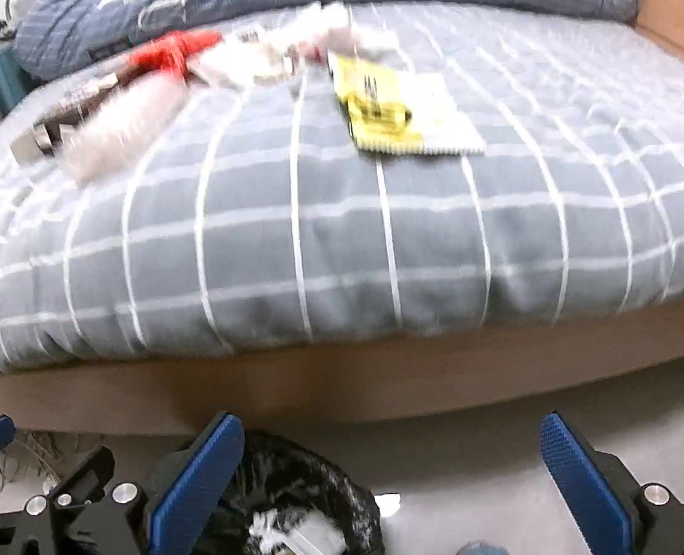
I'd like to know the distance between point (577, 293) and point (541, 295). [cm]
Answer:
About 2.5 centimeters.
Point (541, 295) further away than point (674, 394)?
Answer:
No.
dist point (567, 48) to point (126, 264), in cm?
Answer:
About 58.3 centimeters.
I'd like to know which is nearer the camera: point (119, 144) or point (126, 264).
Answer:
Point (126, 264).
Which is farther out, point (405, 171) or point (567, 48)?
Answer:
Point (567, 48).
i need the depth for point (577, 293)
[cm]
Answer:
About 18.0 centimeters.
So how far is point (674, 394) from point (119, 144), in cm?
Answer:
About 98.5 centimeters.
